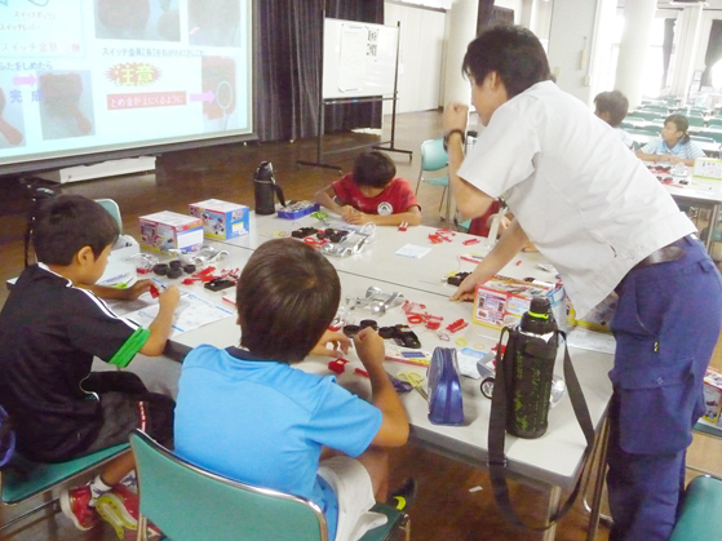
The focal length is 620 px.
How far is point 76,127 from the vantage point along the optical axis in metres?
3.81

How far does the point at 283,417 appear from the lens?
966 mm

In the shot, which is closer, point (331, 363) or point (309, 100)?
point (331, 363)

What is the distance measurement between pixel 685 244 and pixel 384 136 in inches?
324

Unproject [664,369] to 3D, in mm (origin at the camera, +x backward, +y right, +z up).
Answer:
(-1252, 621, -203)

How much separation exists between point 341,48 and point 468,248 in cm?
475

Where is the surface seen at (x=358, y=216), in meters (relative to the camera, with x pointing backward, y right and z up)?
(-2.51, -0.01, 0.22)

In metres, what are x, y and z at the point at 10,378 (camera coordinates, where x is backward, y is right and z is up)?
(-1.43, -0.80, -0.25)

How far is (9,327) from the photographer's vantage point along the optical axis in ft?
4.62

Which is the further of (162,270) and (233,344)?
(162,270)

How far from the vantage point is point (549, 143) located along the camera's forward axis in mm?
1300

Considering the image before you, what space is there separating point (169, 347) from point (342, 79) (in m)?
5.56

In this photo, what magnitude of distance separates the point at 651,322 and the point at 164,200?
4.60 m

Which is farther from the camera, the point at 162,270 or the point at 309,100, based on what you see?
the point at 309,100

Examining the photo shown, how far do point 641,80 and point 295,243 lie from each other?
34.8 feet

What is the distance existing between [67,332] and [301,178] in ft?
16.2

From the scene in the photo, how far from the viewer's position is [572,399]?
1.13 m

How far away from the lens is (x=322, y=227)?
8.06 ft

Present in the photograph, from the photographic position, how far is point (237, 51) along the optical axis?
4485mm

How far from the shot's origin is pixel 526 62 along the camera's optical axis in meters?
1.38

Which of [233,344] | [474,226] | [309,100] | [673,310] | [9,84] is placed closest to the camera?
[673,310]

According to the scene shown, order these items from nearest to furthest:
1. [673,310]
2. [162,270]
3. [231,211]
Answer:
[673,310] → [162,270] → [231,211]

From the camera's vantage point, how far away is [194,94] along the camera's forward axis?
4.32m
